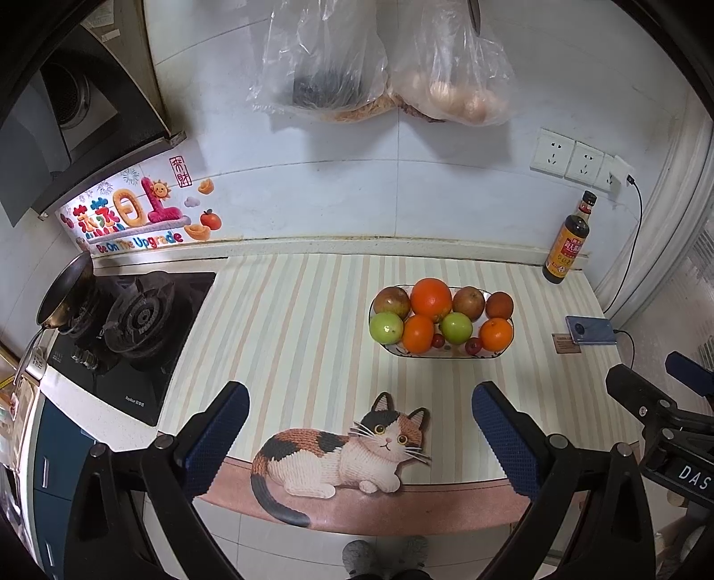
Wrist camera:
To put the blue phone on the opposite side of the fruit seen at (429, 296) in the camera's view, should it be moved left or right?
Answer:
left
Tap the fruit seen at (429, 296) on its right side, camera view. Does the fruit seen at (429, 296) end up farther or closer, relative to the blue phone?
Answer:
farther
